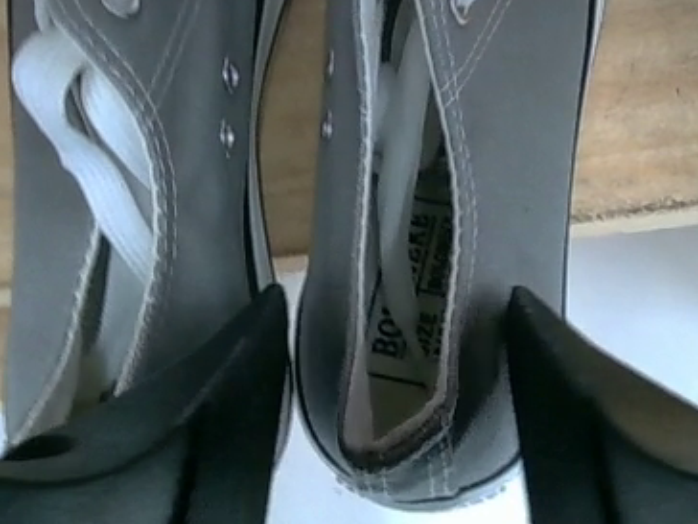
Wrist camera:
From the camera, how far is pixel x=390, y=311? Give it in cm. 14.7 centimetres
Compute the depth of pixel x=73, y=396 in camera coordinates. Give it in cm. 15.8 centimetres
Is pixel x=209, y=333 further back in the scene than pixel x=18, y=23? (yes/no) no
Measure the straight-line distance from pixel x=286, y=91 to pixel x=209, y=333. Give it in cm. 9.7 centimetres
